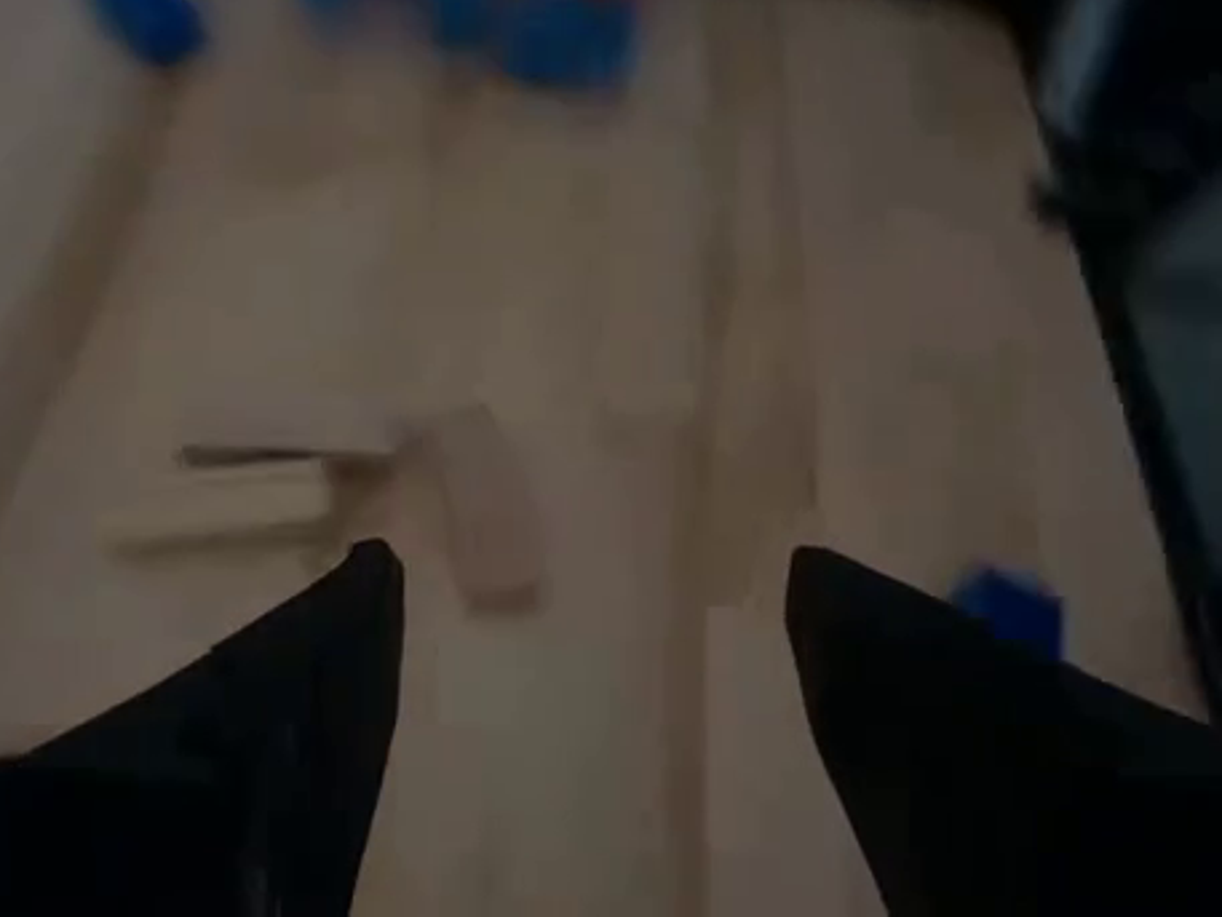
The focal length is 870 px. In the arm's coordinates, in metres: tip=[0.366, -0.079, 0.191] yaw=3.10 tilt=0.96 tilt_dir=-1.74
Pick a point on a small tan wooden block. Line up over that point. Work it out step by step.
Small tan wooden block: at (231, 503)
Where the gripper would land: (455, 852)
Gap right in the image ≈ -0.084 m
Gap up in the image ≈ 0.104 m
Image right, in the arm's axes = (cos(yaw), sin(yaw)) = (cos(3.10), sin(3.10)) = (-0.999, 0.042)
Image up, in the arm's axes = (-sin(yaw), cos(yaw)) = (-0.042, -0.999)
Move = gap right × image right + gap up × image up = -0.084 × (-0.999, 0.042) + 0.104 × (-0.042, -0.999) = (0.080, -0.107) m
Goal = tip + move = (0.366, -0.079) + (0.080, -0.107) = (0.446, -0.186) m
Length of the move = √(0.080² + (-0.107)²) = 0.134 m
Lined up before the move (within 0.02 m)? 0.134 ≥ 0.02, so no
